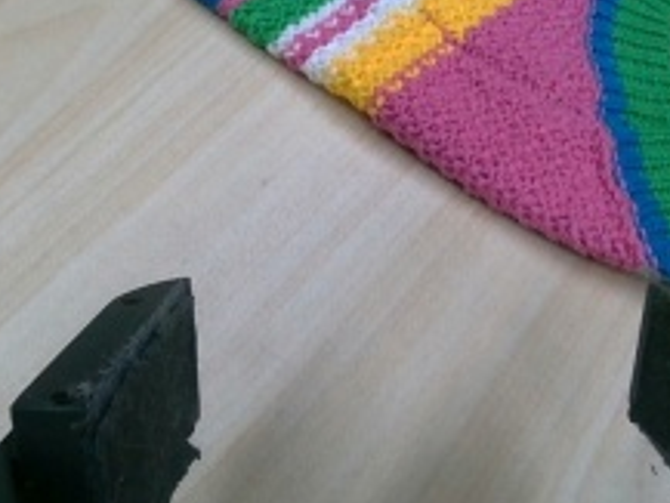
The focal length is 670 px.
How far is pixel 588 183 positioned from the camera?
0.478 feet

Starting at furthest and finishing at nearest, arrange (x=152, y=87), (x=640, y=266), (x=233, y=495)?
(x=152, y=87) > (x=640, y=266) > (x=233, y=495)

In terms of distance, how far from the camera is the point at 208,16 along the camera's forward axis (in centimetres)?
17.4

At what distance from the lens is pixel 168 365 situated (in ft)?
0.277

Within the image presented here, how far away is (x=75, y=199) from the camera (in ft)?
0.482

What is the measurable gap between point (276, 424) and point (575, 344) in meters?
0.063

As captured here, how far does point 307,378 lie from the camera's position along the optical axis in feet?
0.426

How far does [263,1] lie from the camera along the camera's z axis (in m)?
0.169

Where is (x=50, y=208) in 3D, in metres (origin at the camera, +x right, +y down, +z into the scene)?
(-0.061, -0.009, 0.146)

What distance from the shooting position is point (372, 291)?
139mm

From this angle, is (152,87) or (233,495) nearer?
(233,495)

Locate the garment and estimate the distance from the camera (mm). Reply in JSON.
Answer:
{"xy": [631, 81], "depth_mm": 160}

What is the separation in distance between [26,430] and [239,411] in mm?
64

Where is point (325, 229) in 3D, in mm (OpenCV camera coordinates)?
(-2, -5, 146)

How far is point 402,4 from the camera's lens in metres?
0.168

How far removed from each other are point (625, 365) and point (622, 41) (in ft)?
0.274

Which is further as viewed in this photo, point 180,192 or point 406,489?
point 180,192

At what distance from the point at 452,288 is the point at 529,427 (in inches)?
1.27
